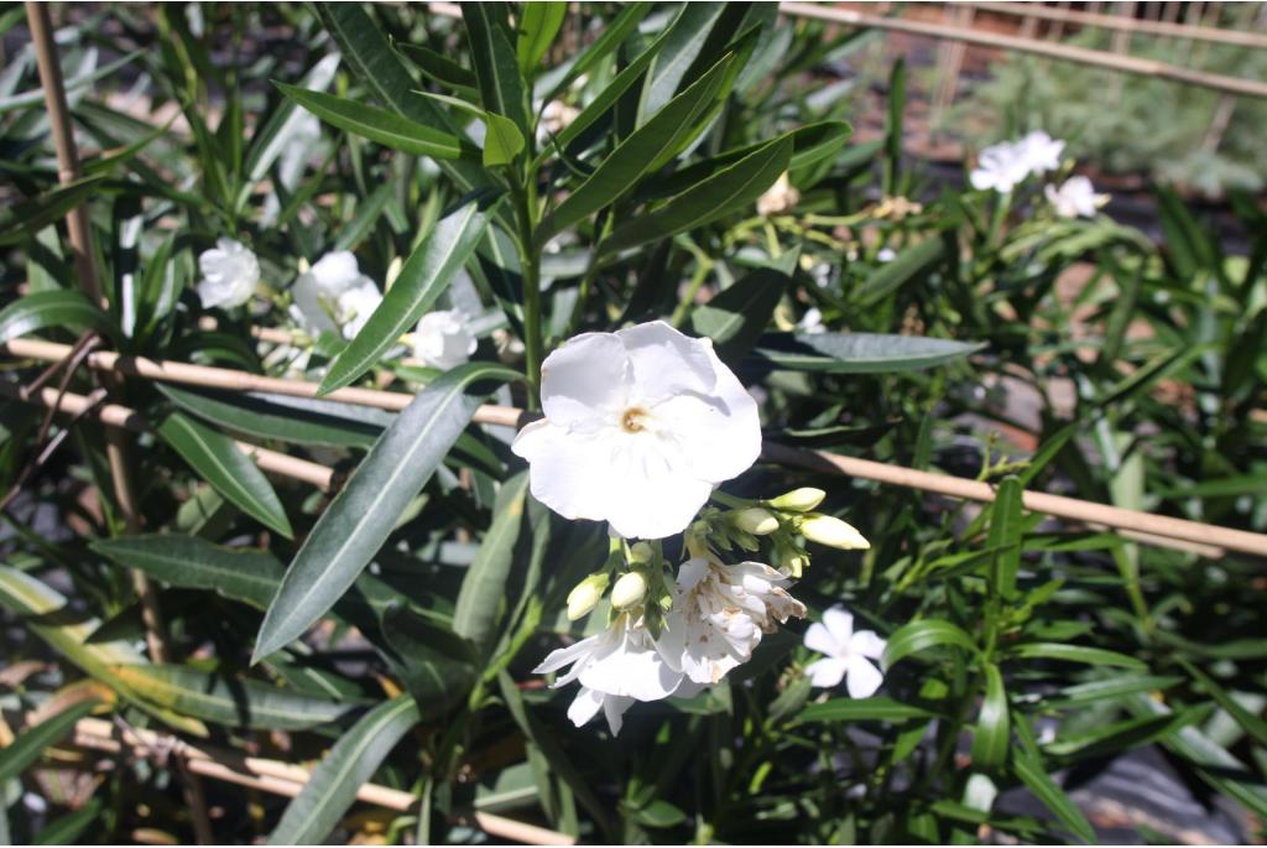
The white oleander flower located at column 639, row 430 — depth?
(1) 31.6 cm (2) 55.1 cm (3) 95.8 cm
(1)

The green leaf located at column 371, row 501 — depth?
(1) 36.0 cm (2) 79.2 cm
(1)

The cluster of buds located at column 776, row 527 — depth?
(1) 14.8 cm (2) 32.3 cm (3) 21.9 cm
(2)

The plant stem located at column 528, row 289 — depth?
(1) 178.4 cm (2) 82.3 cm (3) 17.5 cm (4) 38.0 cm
(4)

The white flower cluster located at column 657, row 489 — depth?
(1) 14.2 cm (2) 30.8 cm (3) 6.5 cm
(2)

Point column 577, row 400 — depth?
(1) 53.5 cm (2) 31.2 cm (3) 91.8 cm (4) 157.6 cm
(2)

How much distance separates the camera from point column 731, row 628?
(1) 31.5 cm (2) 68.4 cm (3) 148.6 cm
(1)

